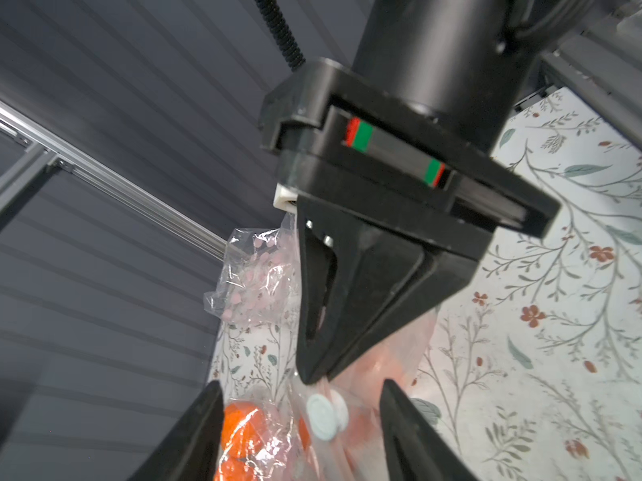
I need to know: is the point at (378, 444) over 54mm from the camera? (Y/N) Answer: Y
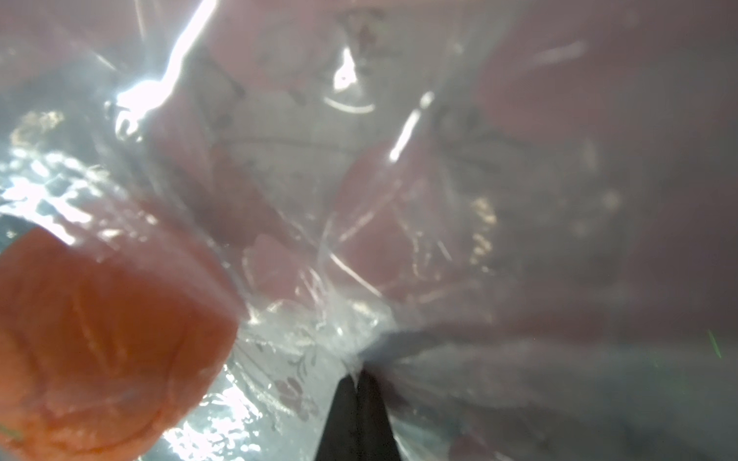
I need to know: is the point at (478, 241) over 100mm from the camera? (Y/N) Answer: N
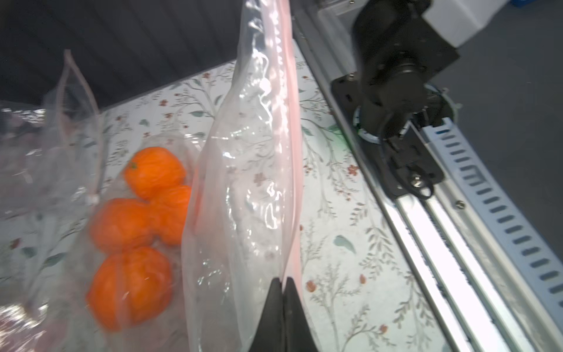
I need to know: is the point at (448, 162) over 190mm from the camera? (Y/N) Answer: Y
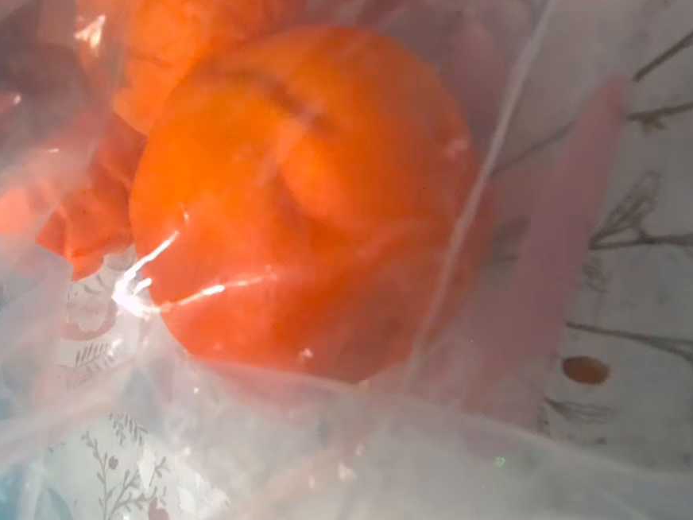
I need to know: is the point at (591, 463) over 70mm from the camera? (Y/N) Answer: Y
